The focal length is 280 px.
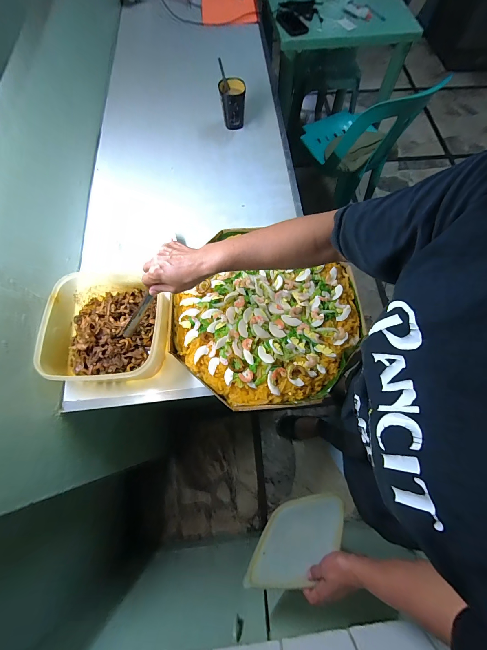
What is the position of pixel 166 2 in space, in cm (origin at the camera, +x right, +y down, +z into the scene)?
(-31.8, -134.8, 107.6)

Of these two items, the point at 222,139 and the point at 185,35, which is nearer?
the point at 222,139

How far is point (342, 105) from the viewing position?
1.864m

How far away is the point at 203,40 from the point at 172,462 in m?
1.657

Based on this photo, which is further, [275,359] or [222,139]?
[222,139]

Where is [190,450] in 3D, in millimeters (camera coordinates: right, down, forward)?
(-195, 468, 1108)

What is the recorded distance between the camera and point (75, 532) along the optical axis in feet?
3.045

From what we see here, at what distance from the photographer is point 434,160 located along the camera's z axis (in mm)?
1628

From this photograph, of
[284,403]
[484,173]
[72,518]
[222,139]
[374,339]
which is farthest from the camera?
[72,518]

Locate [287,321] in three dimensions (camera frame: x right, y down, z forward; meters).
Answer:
(0.095, -0.012, 0.576)

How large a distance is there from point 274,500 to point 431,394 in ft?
3.737

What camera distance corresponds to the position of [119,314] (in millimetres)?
608

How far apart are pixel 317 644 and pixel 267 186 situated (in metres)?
0.942

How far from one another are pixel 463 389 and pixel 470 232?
12.3 centimetres

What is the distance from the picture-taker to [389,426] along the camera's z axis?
0.247 meters

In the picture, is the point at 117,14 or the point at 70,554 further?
the point at 117,14

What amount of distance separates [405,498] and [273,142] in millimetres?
904

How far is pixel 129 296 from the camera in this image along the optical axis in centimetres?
64.2

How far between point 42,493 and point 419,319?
0.645 metres

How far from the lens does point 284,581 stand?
571mm

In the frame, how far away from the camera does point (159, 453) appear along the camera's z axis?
1055 millimetres

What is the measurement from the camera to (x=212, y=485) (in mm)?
1163

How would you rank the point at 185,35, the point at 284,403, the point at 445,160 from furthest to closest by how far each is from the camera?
the point at 445,160 → the point at 185,35 → the point at 284,403
